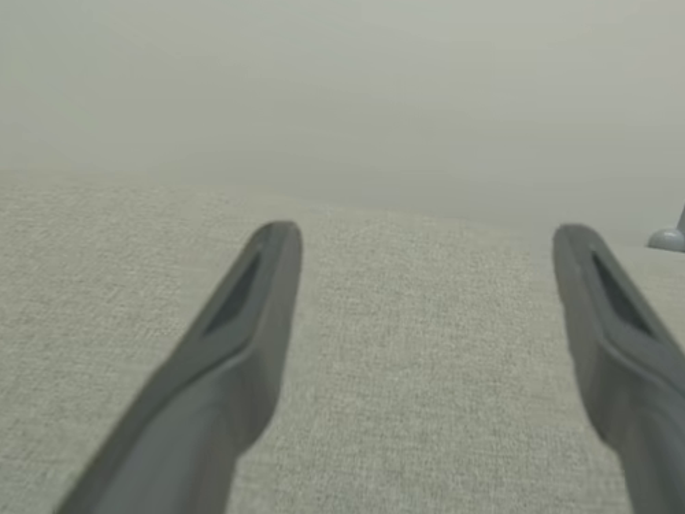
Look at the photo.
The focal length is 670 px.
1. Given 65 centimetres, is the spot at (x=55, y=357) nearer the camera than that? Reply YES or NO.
YES
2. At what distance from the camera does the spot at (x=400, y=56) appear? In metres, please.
The depth is 0.674 metres.
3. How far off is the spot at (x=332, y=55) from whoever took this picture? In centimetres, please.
Its depth is about 68.8 centimetres.
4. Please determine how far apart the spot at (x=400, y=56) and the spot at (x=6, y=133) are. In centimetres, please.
The distance is about 46.9 centimetres.
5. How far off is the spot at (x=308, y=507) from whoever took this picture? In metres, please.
Looks like 0.241 metres.
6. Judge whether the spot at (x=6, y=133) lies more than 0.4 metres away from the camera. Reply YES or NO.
YES
